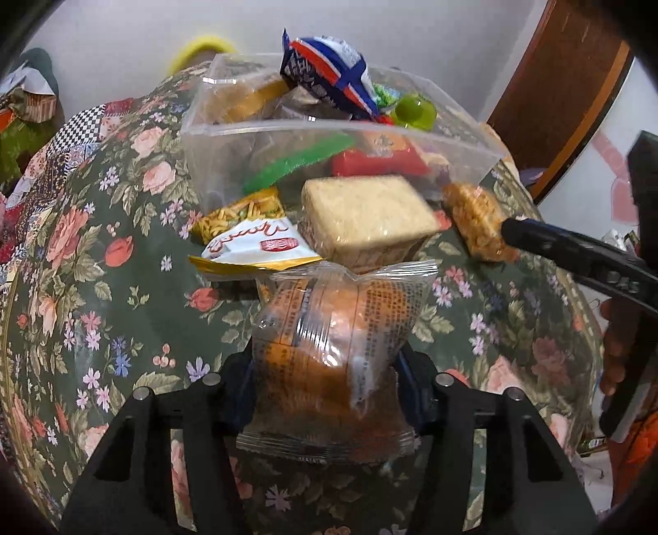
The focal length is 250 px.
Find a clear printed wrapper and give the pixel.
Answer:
[329,330]

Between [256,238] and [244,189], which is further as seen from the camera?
[244,189]

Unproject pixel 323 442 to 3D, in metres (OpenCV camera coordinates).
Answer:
(-0.002, 0.066, 0.078)

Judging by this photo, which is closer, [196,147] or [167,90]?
[196,147]

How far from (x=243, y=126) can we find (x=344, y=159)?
0.225ft

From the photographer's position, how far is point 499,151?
17.4 centimetres

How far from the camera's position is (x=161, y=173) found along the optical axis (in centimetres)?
17.1

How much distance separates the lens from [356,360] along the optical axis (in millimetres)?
78

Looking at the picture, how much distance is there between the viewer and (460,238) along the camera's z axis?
19.3 centimetres

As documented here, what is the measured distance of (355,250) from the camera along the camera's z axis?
0.128 meters

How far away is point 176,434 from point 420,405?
119 mm

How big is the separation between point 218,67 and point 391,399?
26.5 centimetres

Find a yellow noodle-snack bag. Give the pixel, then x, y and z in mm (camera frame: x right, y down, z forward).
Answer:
[243,213], at (-51, -31, 142)

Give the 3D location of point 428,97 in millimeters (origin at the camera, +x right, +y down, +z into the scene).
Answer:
(122, -208, 243)

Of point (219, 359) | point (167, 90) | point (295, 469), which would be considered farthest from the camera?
point (167, 90)

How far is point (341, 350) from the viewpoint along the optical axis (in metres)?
0.078

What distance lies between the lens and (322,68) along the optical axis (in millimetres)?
128

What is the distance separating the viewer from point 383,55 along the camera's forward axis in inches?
42.42

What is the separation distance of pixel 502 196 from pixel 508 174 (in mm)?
77

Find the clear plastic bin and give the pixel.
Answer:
(337, 136)
